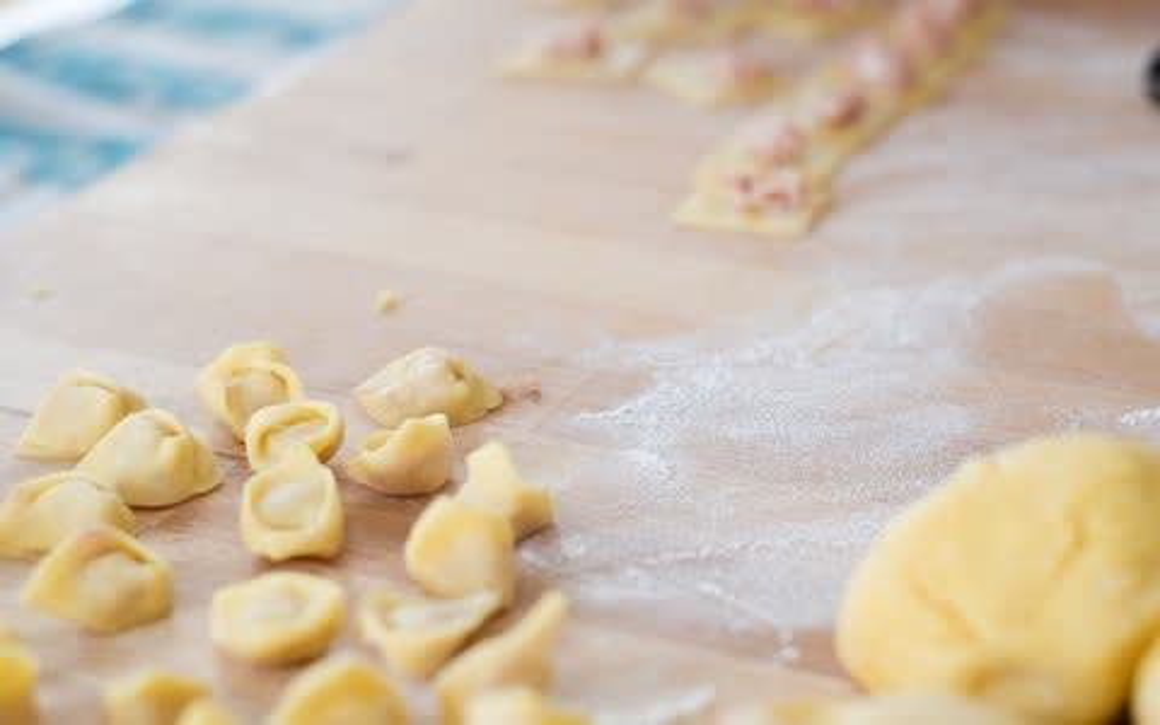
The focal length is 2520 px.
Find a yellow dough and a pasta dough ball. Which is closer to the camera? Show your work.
Yellow dough: pixel (102, 581), depth ~ 52.7 cm
Pasta dough ball: pixel (426, 390), depth ~ 59.2 cm
Compare the depths: 52.7 < 59.2
Closer to the camera: yellow dough
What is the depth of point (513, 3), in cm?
86.4
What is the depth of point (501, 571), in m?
0.526
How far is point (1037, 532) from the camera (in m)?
0.488
